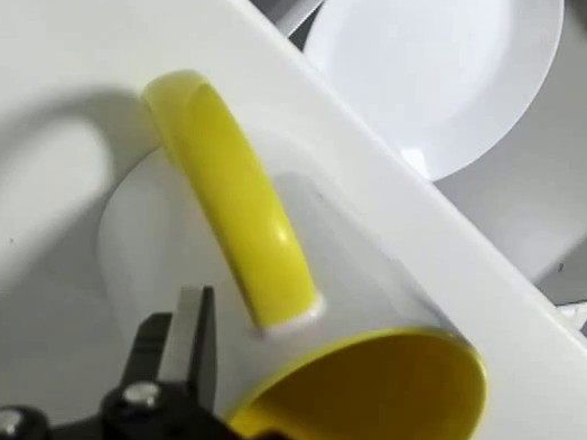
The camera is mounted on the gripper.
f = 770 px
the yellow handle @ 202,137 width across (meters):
0.015
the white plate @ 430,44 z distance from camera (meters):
0.490
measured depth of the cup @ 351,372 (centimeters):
22.0
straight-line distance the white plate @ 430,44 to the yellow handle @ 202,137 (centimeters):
35.8
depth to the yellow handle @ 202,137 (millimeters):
166
